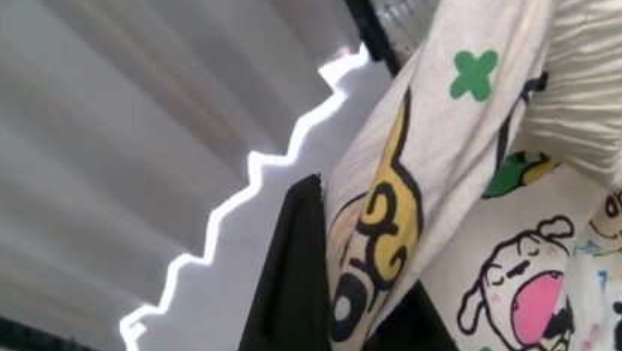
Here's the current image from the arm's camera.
Quick one: depth of the spot at (167, 291)? Give it in cm.
Answer:
about 134.0 cm
Estimate the distance between the camera and the spot at (36, 174). Give it in cm.
Answer:
about 100.5 cm
Which is nearer to the camera, would you say: the spot at (135, 239) or the spot at (14, 149)?
Answer:
the spot at (14, 149)
Tell me the distance from the viewpoint to the spot at (197, 242). Give it in cm.
Answer:
about 138.6 cm
is the spot at (27, 45) closer than 37 cm to the camera
Answer:
no
